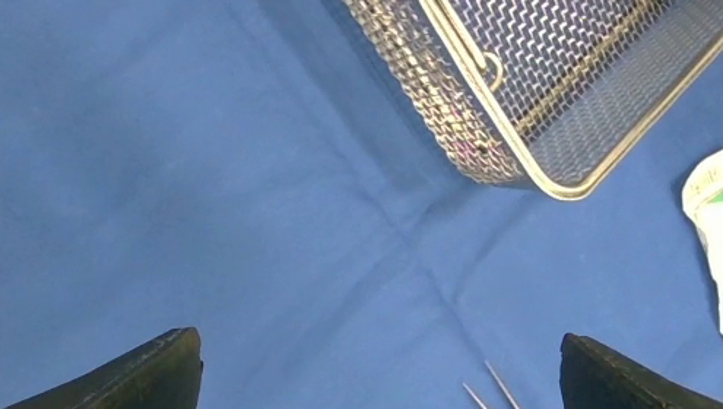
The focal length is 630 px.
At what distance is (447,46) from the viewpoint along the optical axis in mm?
249

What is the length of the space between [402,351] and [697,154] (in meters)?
0.24

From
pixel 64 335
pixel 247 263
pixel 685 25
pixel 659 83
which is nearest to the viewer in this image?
pixel 64 335

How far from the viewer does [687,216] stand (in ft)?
1.33

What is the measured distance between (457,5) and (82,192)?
0.652 ft

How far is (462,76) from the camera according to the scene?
253 millimetres

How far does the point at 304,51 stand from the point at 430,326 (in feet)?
0.49

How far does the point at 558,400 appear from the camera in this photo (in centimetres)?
36.0

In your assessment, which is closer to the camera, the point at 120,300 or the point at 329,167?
the point at 120,300

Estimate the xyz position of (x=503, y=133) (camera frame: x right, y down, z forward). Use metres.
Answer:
(0.058, -0.028, 0.259)

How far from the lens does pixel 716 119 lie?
1.361 ft

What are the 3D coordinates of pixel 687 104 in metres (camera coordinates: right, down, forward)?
(0.209, -0.064, 0.402)

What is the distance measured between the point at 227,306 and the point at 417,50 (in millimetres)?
137

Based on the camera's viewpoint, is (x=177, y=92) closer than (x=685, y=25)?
Yes

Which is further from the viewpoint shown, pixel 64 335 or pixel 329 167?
pixel 329 167

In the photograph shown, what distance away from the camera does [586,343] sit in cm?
12.9

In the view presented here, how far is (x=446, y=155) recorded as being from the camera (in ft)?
1.07

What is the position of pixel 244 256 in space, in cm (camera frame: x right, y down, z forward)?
(-5.2, 2.4, 28.3)

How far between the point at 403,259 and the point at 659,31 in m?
0.20

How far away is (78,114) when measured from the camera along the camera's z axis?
25.6 centimetres

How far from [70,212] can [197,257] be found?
0.05m

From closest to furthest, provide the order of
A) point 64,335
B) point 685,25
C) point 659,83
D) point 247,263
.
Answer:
point 64,335, point 247,263, point 659,83, point 685,25

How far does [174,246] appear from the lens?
271 mm
